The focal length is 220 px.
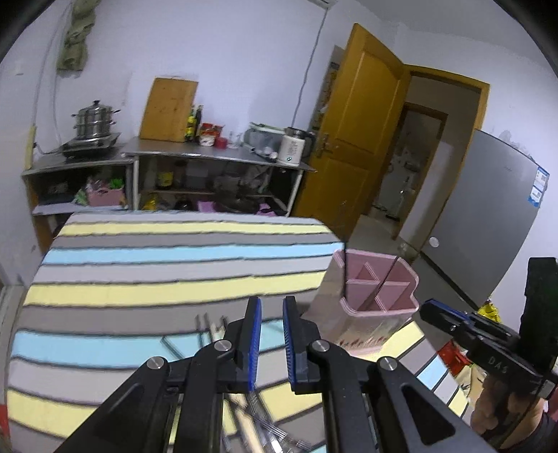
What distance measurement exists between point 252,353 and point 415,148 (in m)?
4.179

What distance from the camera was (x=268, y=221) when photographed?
63.8 centimetres

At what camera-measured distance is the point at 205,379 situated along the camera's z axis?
2.20 inches

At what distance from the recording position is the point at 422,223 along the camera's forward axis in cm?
258.4

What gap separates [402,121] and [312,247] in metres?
3.423

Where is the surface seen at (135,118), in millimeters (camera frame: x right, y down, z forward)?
(-943, -751, 1120)

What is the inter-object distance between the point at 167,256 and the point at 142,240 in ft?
0.255

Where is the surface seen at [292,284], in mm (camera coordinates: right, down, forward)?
(27, 114, 422)

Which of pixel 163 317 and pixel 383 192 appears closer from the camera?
pixel 163 317

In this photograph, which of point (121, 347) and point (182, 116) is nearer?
point (121, 347)

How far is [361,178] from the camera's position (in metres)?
1.872

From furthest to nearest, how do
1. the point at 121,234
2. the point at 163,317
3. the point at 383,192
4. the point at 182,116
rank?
1. the point at 383,192
2. the point at 182,116
3. the point at 121,234
4. the point at 163,317

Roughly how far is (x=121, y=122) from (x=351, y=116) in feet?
5.345

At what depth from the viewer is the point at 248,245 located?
0.497 metres

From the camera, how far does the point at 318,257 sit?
0.538 meters

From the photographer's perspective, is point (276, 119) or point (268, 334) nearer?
point (268, 334)

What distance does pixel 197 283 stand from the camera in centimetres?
35.2

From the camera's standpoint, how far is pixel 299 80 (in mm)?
1479

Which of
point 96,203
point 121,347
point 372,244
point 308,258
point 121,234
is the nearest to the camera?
point 121,347

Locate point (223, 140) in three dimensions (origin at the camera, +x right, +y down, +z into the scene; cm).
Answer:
(-37.3, -59.7, 140.3)

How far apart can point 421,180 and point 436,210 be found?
0.465m

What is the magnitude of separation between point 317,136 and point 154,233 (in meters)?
1.320

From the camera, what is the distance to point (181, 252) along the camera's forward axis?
408 mm
